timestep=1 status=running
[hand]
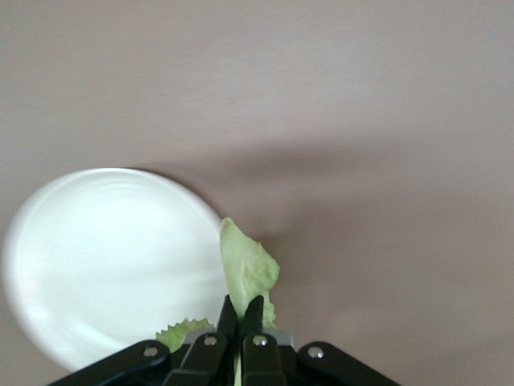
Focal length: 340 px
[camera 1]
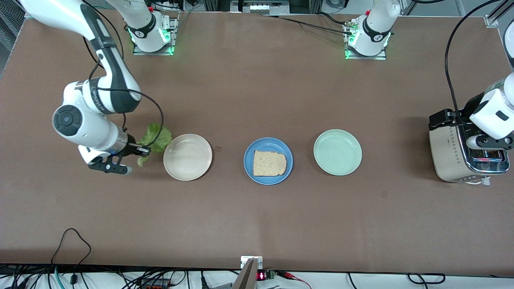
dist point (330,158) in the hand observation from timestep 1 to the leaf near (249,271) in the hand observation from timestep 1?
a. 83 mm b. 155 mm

b

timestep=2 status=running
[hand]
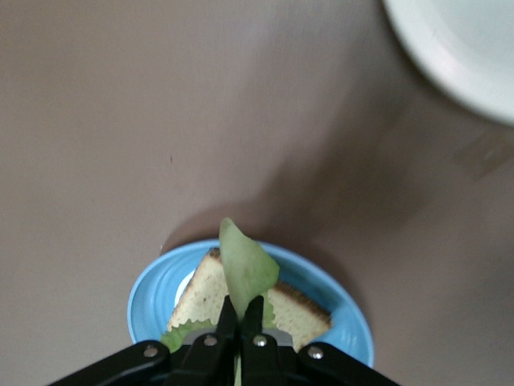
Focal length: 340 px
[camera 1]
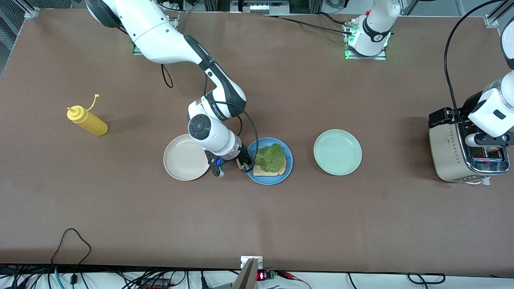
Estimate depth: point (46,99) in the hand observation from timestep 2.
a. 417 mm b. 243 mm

b

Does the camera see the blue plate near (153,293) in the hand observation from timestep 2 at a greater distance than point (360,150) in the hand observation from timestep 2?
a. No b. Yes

b

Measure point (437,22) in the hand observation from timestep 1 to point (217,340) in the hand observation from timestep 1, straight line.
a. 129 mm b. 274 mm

b

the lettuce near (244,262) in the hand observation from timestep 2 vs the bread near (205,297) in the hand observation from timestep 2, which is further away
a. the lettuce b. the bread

b

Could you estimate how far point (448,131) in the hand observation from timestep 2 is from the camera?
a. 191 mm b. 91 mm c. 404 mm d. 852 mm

a

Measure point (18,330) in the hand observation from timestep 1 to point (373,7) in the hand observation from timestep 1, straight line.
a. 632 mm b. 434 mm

b

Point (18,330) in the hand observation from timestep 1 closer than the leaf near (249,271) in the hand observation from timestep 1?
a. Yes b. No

b

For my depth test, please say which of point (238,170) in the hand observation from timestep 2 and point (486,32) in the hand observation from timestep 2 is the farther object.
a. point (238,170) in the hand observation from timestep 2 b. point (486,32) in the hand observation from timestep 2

a

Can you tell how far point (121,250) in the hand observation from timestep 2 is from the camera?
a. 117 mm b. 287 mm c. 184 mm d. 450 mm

b

